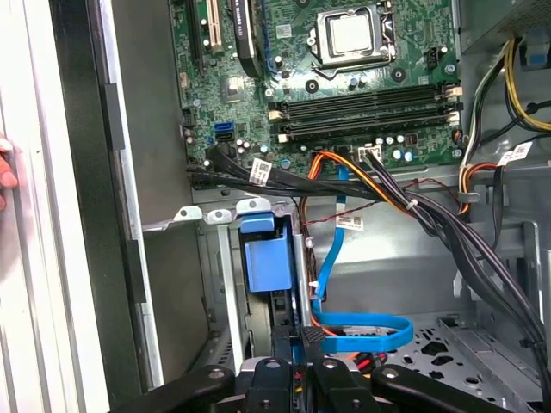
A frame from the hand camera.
### Tell me which of point 314,203 and the disk located at 265,261 sits nearer to the lens.
disk located at 265,261

### Depth of point 519,157 from the viewer? (in cm) Leave out the unit.
22

### does point 502,312 sit closer to the lens than point 176,121 does
Return a boolean.
True

### Point 328,47: more than 10 cm from the lens or not? Return a boolean.
True

### Can you tell how far point 456,140 is from the camera? (in cm) Leave out the unit.
29

